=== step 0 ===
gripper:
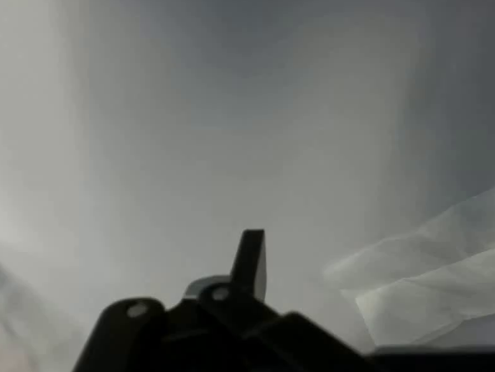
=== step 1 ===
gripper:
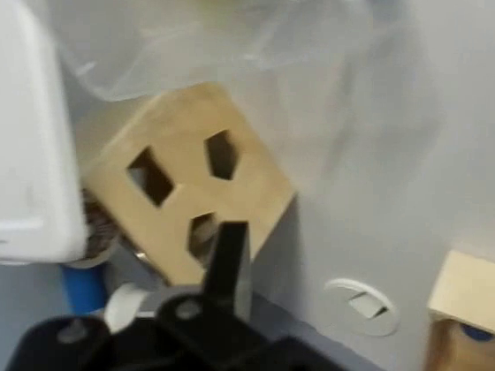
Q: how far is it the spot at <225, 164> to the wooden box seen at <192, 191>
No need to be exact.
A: Approximately 5 centimeters
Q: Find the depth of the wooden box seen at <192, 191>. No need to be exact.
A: Approximately 48 centimeters
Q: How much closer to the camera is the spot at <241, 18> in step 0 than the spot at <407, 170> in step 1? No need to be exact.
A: 18 centimeters
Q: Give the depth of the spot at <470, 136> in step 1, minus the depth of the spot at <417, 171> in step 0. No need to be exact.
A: 9 centimeters
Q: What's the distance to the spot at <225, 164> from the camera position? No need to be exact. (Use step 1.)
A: Approximately 52 centimeters
